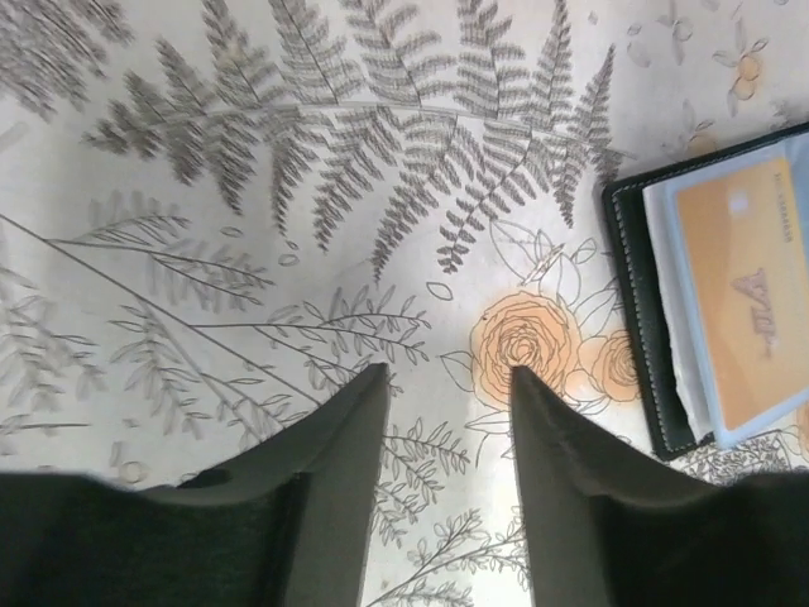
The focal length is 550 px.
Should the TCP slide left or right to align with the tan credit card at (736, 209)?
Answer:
Right
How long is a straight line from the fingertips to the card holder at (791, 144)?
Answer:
151 millimeters
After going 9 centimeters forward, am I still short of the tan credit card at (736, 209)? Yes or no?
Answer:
No
